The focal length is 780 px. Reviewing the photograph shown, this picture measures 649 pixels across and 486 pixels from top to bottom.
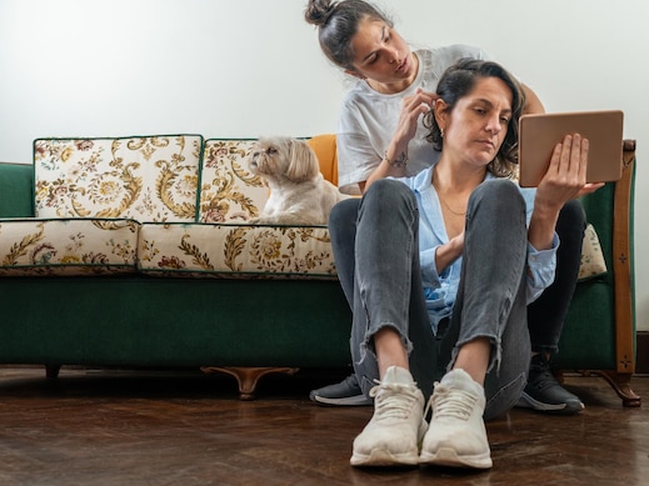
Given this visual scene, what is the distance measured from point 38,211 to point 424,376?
1949 millimetres

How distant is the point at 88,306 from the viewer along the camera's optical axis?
1.97 m

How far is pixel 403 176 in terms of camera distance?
1.68m

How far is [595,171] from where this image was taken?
4.15 feet

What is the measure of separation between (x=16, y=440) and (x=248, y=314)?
70 centimetres

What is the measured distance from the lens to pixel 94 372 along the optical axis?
2.78 m

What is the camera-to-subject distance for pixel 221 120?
3008 millimetres

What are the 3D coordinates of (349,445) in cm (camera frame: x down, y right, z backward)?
(32, 4, -123)

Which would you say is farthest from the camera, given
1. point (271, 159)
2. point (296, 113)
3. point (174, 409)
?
point (296, 113)

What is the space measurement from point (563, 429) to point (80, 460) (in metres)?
0.84

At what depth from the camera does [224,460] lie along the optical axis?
112cm

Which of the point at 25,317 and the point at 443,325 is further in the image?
the point at 25,317

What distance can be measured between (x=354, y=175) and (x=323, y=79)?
1.23 meters

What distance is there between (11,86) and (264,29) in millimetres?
1074

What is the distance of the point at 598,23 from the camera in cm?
273

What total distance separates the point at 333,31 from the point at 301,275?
1.89ft

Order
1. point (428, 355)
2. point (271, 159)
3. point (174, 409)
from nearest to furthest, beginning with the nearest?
1. point (428, 355)
2. point (174, 409)
3. point (271, 159)

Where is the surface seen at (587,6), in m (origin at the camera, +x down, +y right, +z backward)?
(-0.84, 0.93, -2.74)

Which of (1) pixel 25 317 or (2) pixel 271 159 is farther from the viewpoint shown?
(2) pixel 271 159

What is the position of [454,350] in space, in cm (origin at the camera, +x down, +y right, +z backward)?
(16, 19, -114)

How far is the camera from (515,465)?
1.07m

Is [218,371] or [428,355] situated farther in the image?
[218,371]

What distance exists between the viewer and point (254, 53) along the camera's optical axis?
118 inches
